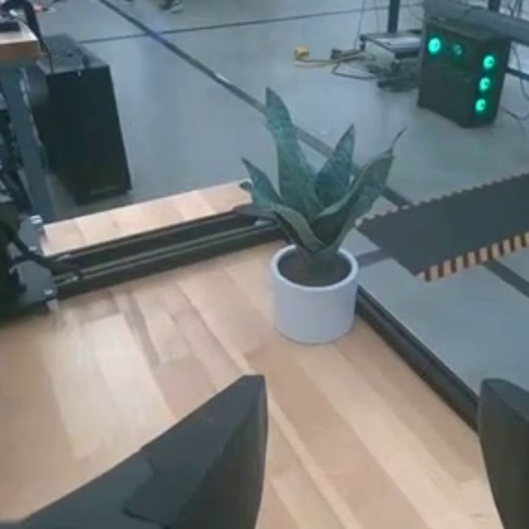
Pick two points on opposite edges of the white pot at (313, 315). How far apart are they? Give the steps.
True size ≈ 9.0 cm
Opposite edges: (273, 294), (356, 294)
Size in pixels = 356 − 273 = 83 px
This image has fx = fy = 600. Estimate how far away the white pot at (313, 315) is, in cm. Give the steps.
Distance from the camera = focal length × true size / size in pixels = 600 × 9.0 / 83 = 65.1 cm
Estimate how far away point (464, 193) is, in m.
2.935
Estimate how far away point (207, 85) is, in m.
4.172
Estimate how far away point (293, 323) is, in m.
0.656
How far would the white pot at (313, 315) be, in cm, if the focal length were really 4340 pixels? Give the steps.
Distance from the camera = focal length × true size / size in pixels = 4340 × 9.0 / 83 = 470.6 cm
